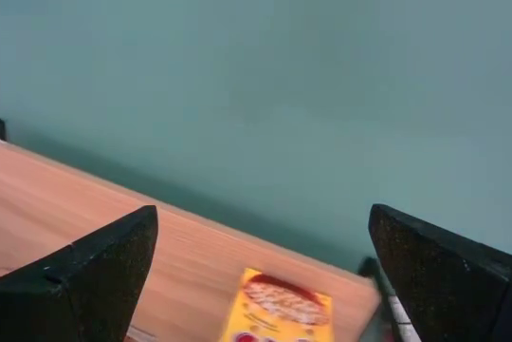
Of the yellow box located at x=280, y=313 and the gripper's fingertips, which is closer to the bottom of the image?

the yellow box located at x=280, y=313

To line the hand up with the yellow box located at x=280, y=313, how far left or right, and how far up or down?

right: 17 millimeters / down: 125 millimeters

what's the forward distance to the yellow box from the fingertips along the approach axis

85 millimeters

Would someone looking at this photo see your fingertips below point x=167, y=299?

no

